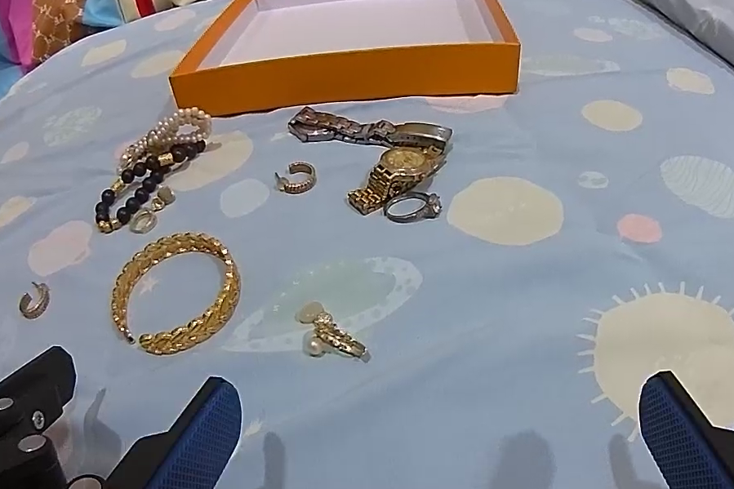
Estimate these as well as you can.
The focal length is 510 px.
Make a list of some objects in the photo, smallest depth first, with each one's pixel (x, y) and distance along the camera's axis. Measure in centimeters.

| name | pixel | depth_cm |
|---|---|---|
| gold bracelet | [198, 330] | 16.9 |
| gold hoop earring | [29, 308] | 17.7 |
| silver ring | [430, 206] | 21.5 |
| gold wristwatch | [399, 170] | 21.7 |
| white pearl bracelet | [182, 125] | 24.4 |
| black bead bracelet | [149, 171] | 24.6 |

